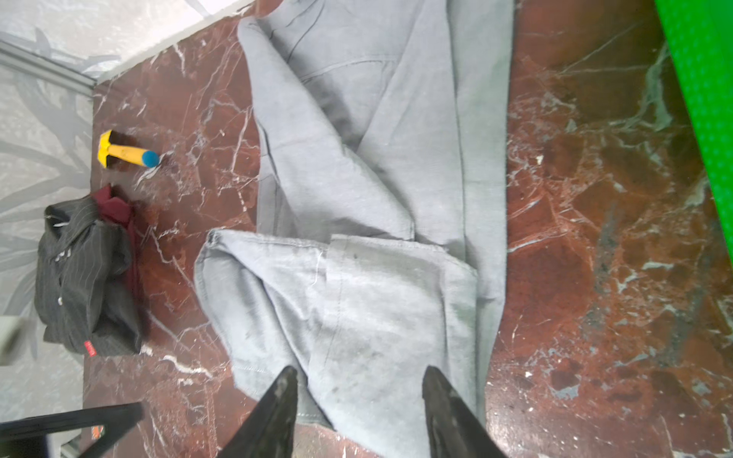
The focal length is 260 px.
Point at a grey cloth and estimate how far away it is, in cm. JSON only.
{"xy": [380, 92], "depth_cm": 25.7}
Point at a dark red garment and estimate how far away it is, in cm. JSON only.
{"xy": [115, 210], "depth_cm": 43.5}
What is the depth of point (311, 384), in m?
0.21
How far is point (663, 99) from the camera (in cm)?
17.4
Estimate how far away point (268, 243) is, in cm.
23.2
